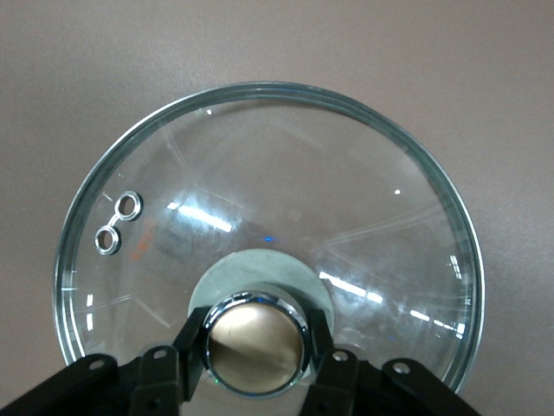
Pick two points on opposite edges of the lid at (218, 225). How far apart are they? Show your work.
Real span ≈ 22.1 cm
Endpoints: (68, 215), (477, 244)
Span in the image = √((477 - 68)² + (244 - 215)²) = 410 px
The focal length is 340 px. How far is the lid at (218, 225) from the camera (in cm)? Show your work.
Depth = focal length · real span / span in the image = 340 · 22.1 / 410 = 18.3 cm
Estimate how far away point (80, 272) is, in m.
0.195
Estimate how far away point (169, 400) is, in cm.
8.5
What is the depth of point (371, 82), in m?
0.191
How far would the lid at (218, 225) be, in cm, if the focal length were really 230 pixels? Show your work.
Depth = focal length · real span / span in the image = 230 · 22.1 / 410 = 12.4 cm
